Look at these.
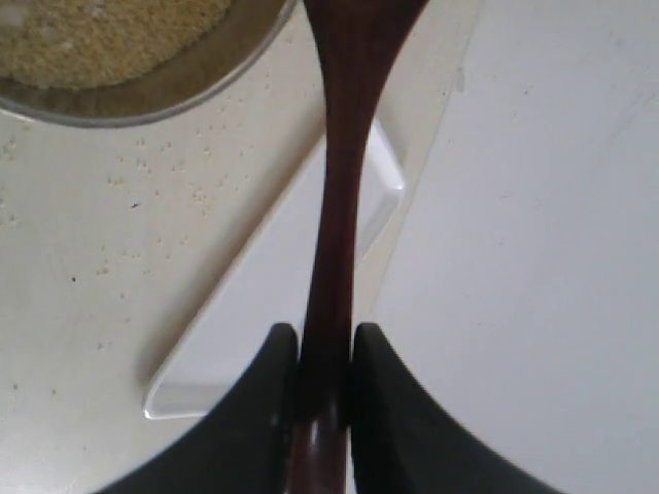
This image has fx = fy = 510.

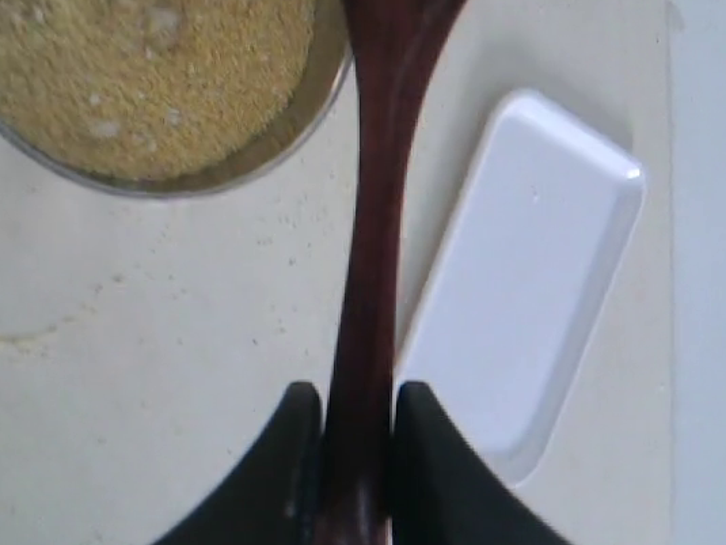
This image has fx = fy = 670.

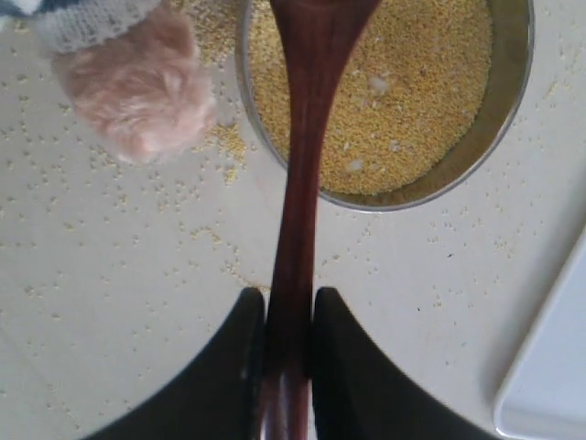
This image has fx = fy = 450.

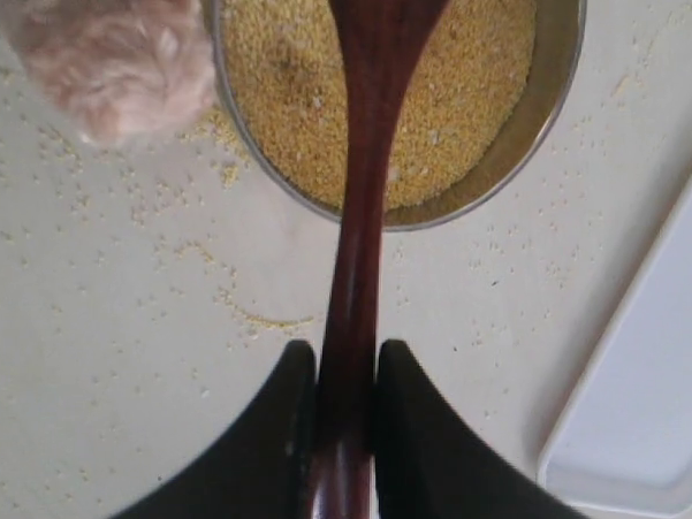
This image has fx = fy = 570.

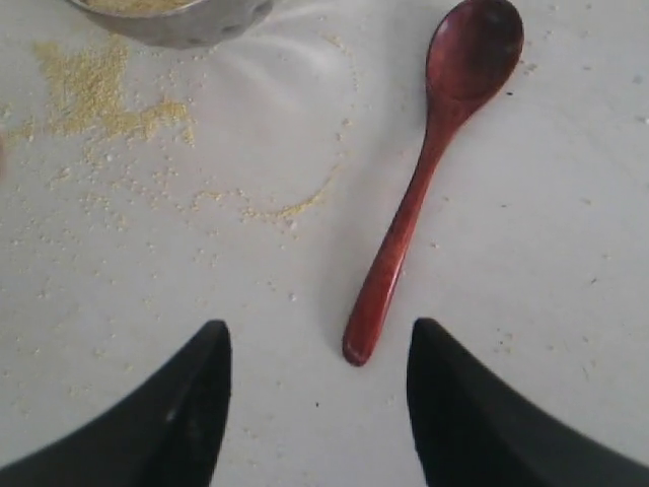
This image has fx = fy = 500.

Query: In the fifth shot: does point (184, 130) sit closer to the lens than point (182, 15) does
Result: No.
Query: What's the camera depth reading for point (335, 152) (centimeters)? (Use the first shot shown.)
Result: 11.1 cm.
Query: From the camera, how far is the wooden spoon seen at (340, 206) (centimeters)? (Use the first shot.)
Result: 10.9 cm.
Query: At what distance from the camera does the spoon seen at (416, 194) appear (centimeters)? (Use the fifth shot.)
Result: 23.7 cm.
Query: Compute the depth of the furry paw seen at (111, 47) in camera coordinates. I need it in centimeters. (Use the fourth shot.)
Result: 13.1 cm.
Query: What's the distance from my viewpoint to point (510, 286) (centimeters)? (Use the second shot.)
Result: 44.9 cm.
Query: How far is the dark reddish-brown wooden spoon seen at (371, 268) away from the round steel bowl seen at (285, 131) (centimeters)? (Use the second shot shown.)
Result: 14.9 cm.
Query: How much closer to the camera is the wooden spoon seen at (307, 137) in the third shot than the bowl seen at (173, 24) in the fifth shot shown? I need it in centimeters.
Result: 10.9 cm.
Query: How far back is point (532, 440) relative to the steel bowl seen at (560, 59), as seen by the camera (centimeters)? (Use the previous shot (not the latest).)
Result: 15.5 cm.
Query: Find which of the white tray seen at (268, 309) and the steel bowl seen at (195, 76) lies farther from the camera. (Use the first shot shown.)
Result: The white tray.
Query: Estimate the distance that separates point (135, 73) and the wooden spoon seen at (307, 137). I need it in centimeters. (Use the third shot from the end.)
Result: 6.8 cm.
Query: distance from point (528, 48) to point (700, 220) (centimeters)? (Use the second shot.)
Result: 24.8 cm.
